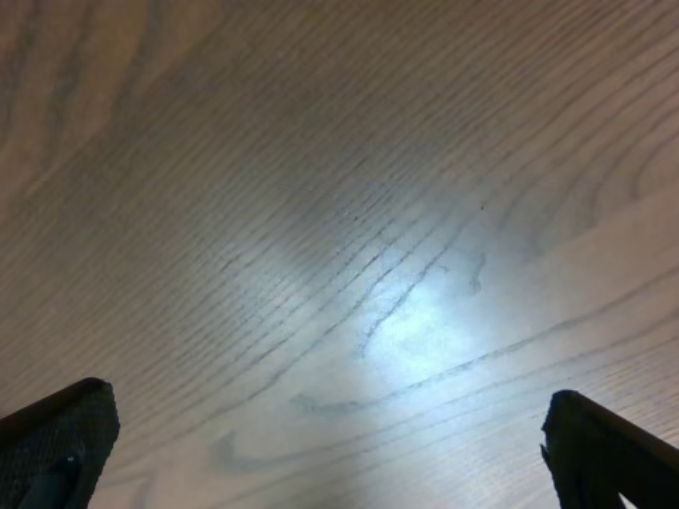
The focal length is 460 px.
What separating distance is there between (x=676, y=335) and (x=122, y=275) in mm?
309

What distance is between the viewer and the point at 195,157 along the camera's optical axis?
0.211m

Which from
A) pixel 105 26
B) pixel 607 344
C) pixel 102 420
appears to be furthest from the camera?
pixel 607 344

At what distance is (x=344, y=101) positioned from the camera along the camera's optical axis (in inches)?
7.92

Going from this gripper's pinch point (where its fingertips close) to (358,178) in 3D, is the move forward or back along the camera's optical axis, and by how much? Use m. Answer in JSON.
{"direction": "forward", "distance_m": 0.123}

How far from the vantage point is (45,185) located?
0.709ft

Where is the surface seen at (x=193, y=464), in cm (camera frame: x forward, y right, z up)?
(30.6, -9.9, -14.2)

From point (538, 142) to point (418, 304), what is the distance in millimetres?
100

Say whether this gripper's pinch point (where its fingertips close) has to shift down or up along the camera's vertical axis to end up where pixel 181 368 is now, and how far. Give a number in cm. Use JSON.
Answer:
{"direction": "down", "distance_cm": 3.3}

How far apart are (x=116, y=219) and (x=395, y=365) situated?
17.1 cm

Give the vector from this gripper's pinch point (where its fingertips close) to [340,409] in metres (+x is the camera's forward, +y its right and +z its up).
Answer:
(0.190, 0.003, -0.061)

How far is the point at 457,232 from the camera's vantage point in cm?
23.1

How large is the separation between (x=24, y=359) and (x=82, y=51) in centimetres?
18.3

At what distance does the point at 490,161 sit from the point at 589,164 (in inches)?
1.84

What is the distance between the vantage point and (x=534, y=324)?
0.257m

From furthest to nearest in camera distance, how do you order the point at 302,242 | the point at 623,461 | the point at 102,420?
the point at 302,242
the point at 102,420
the point at 623,461

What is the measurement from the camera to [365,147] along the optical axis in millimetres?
211

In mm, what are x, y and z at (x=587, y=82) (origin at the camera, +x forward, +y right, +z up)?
(200, 107, 74)

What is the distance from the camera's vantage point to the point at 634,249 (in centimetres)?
23.7

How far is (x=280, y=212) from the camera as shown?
0.224 metres

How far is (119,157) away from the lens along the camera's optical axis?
210 mm

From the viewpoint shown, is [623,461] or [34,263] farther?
[34,263]

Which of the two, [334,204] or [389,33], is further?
[334,204]

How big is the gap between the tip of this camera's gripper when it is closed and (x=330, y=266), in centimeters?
14.7

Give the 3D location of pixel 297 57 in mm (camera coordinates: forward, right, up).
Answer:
(193, -18, 83)

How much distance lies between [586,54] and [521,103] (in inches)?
1.24
